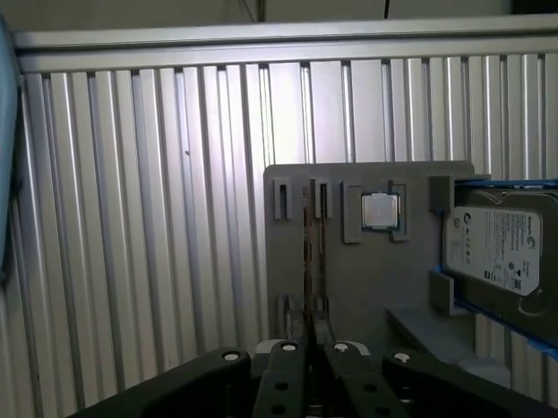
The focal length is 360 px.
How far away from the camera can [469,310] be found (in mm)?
305

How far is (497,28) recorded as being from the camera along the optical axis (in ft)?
1.101

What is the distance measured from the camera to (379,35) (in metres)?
0.333

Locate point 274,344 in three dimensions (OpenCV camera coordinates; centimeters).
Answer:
(-0.1, 4.5, 11.7)

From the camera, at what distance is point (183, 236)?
0.335 m

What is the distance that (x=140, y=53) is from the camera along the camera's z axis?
12.72 inches

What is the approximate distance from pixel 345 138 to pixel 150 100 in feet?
0.609

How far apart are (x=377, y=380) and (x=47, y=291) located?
344 millimetres

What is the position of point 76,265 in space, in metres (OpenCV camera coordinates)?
(-0.190, 0.053, 0.330)

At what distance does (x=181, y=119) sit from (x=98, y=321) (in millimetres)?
208

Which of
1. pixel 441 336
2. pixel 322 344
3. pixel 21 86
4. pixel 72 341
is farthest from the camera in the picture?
pixel 72 341

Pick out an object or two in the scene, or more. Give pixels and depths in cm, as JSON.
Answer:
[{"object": "small square silver chip", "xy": [381, 211], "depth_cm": 32.6}]

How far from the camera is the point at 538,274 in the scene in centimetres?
22.6

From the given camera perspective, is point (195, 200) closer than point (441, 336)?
No

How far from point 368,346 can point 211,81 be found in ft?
0.968

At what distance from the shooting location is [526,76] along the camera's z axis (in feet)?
1.137

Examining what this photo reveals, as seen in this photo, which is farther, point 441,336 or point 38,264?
point 38,264

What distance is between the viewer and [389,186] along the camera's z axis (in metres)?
0.332
